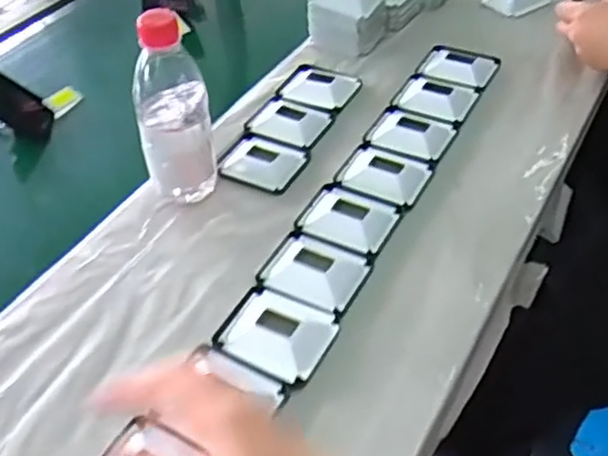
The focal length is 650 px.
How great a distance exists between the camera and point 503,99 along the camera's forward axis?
2.313ft

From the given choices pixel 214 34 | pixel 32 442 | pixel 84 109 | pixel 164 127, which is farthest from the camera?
pixel 214 34

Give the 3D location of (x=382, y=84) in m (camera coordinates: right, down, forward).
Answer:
(0.087, -0.161, 0.738)

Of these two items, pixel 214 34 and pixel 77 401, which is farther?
pixel 214 34

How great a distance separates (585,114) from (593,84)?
0.06 meters

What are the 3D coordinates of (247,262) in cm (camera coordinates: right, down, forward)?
(-4.8, 2.9, 55.3)

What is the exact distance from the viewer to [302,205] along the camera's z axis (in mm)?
599

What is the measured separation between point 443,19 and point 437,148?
269mm

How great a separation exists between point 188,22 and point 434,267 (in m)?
0.55

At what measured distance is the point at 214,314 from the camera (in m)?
0.51

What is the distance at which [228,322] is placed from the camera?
0.50 metres

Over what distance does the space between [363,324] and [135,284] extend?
192mm

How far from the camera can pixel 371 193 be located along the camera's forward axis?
1.961ft

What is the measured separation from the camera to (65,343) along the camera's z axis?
0.50 m

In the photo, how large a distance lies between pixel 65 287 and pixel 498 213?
1.241ft

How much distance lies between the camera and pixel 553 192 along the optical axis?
0.62 meters

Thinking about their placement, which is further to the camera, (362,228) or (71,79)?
(71,79)

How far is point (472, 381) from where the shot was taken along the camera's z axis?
50.7cm

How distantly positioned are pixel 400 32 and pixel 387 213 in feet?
1.11

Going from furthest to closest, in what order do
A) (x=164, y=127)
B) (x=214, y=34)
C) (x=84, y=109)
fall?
1. (x=214, y=34)
2. (x=84, y=109)
3. (x=164, y=127)

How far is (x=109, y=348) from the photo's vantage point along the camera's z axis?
1.633 feet

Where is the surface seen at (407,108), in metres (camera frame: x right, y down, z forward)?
(0.108, -0.125, 0.690)

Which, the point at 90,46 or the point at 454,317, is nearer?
the point at 454,317
